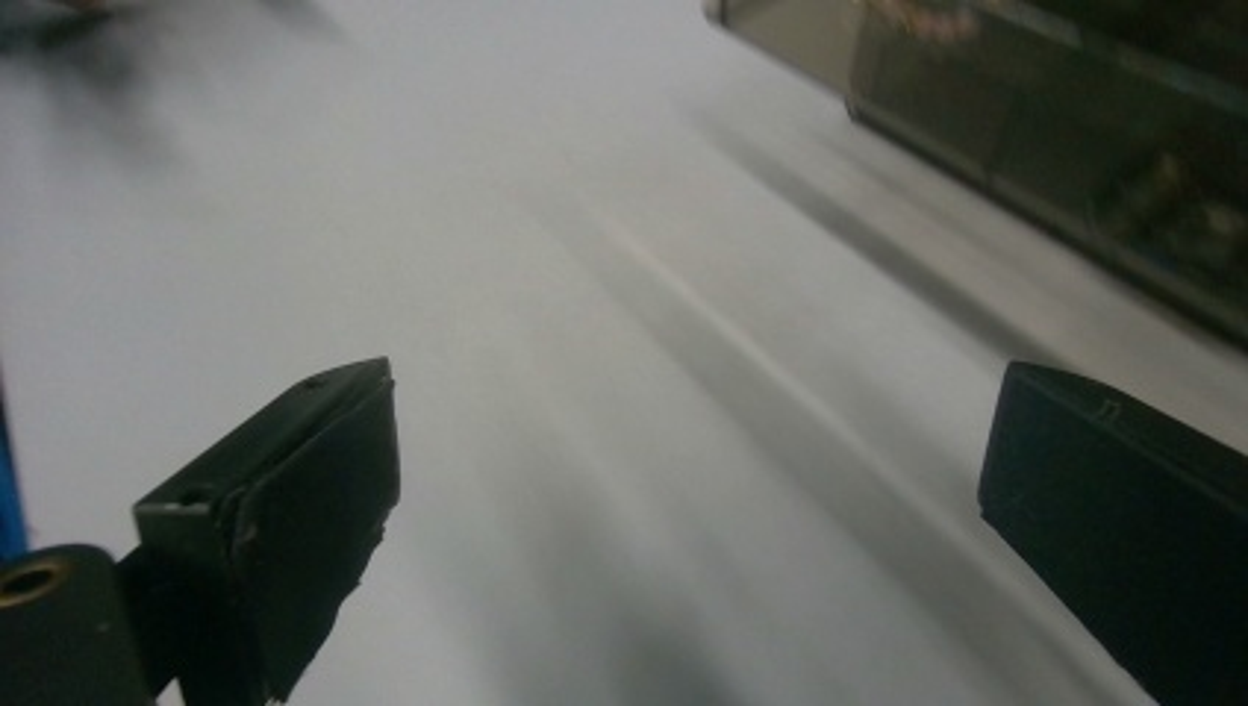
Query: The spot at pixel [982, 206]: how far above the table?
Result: 0.0 centimetres
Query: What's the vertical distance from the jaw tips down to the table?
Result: 5.5 centimetres
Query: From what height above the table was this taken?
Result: 15.3 centimetres
